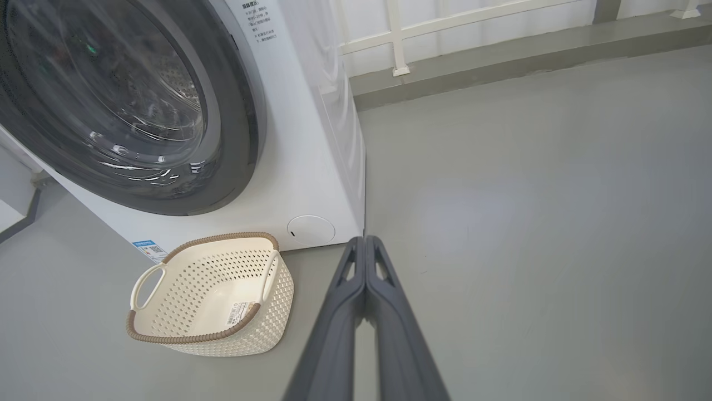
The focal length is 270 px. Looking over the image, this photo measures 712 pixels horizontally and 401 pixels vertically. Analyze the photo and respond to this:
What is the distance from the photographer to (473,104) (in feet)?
3.03

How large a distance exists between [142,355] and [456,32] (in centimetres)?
138.6

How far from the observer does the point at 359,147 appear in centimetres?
69.1

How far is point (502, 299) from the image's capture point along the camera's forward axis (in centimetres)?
44.9

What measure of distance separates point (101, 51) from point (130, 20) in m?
0.08

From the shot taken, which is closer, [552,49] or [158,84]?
[158,84]

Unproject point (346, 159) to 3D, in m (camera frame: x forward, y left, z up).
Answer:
(0.538, 0.018, 0.079)

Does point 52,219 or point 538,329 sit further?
point 52,219

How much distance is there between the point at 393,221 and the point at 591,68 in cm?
90.3

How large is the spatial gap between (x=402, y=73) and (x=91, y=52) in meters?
0.92

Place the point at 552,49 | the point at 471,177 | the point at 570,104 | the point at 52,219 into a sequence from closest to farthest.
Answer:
the point at 471,177 → the point at 570,104 → the point at 552,49 → the point at 52,219

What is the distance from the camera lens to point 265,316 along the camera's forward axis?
1.425ft

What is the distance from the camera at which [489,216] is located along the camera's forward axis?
57.9cm

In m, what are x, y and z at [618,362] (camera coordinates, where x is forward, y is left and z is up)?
(0.348, -0.354, -0.220)

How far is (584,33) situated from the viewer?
96.9 centimetres

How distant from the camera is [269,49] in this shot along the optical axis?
1.116 ft

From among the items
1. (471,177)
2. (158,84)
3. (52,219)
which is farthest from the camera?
(52,219)

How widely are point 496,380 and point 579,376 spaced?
4.23 inches

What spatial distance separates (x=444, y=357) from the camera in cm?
41.1

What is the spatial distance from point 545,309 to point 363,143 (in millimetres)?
582

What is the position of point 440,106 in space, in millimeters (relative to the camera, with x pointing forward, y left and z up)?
(966, -300, 328)

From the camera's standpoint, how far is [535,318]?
41.6 cm

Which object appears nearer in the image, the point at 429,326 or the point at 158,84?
the point at 158,84
